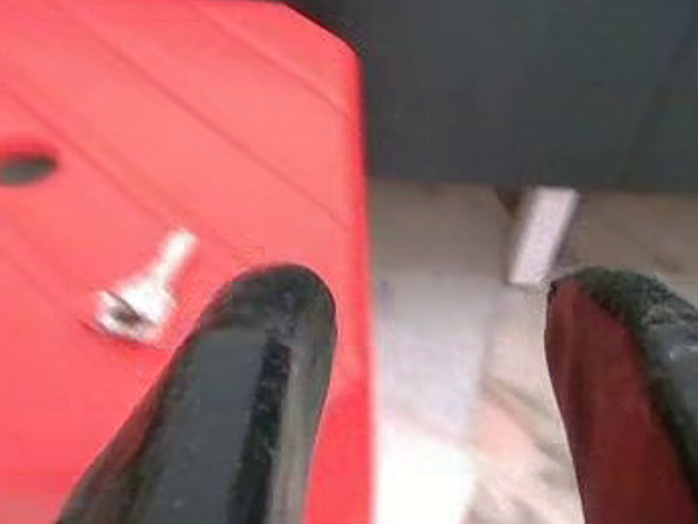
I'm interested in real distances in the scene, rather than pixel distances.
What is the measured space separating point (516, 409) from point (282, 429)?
724mm

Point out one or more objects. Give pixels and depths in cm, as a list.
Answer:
- key (144, 288): 26.0 cm

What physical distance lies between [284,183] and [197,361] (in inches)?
9.44

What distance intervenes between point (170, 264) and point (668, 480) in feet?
0.732

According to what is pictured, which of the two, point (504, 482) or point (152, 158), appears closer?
point (152, 158)

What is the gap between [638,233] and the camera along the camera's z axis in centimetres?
90.4

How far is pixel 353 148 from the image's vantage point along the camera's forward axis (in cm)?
32.9

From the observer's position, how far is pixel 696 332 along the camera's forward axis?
0.072 m

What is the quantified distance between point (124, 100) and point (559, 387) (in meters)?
0.280

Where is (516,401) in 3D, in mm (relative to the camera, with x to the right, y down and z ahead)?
(159, 133, 765)

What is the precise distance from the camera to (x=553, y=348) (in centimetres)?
9.7

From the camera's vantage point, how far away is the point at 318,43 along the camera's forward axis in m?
0.380

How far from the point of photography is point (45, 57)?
0.355 meters

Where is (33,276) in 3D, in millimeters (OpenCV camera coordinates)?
(-101, 5, 266)

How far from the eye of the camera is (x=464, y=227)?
0.869 metres

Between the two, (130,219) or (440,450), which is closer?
(130,219)

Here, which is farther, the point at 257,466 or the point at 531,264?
the point at 531,264

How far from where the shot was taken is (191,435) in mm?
62
